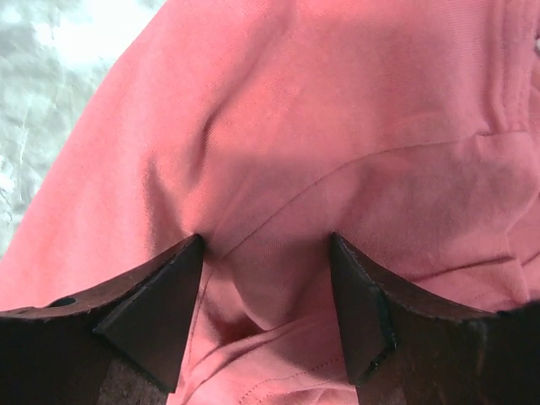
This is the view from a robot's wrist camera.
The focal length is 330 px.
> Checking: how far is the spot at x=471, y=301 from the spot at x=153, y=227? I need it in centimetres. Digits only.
14.2
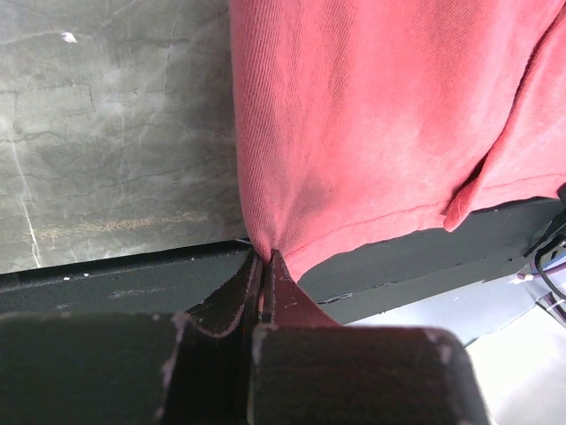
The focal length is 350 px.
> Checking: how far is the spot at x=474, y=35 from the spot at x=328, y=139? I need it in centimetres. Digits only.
6.0
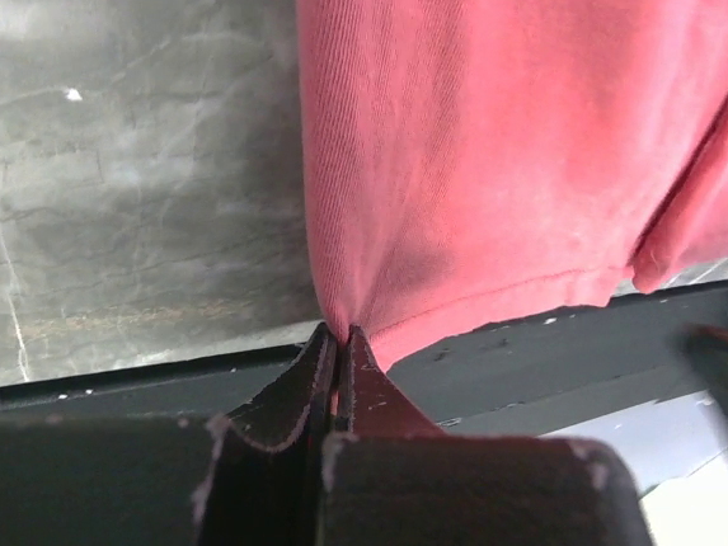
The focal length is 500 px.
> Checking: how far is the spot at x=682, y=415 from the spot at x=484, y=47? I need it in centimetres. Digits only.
45.6
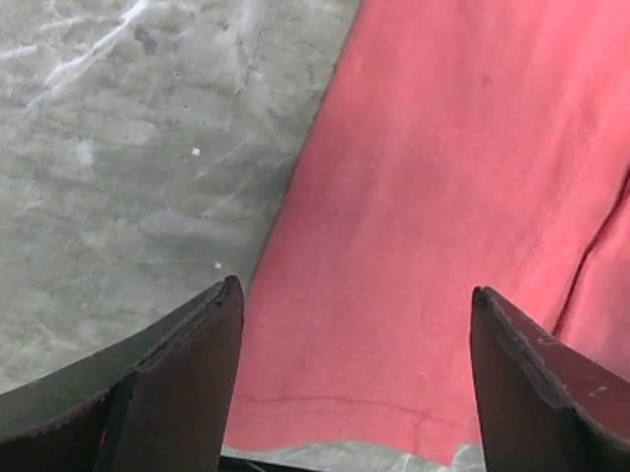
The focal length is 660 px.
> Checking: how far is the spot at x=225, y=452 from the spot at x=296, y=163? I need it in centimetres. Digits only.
12.9
